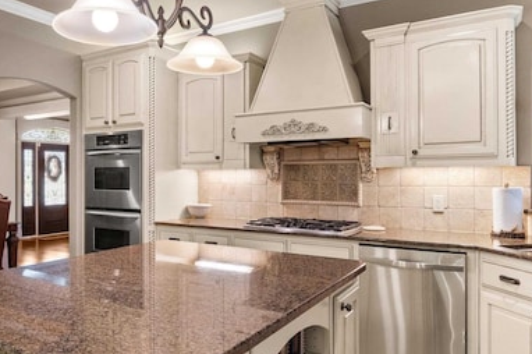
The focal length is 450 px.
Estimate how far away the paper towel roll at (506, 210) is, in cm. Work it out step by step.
Endpoints: (507, 186), (507, 233)
Actual size ≈ 29.3 cm
Size in the image = 233 - 186 = 47 px
Depth = focal length · actual size / size in the image = 450 · 29.3 / 47 = 280.5 cm
